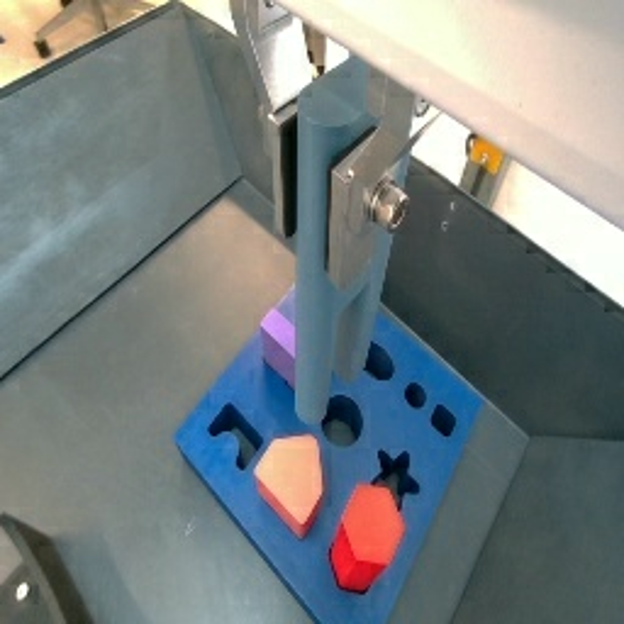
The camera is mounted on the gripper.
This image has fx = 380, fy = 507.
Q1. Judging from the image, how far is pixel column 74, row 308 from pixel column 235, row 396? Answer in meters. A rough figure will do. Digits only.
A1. 0.25

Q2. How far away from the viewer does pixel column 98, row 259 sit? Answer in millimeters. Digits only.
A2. 504

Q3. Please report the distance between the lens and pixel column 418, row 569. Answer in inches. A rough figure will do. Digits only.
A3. 15

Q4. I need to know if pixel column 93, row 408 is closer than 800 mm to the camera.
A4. yes

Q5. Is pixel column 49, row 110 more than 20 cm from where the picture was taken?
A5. yes

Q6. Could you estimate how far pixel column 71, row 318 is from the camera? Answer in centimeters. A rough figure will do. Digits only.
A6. 49

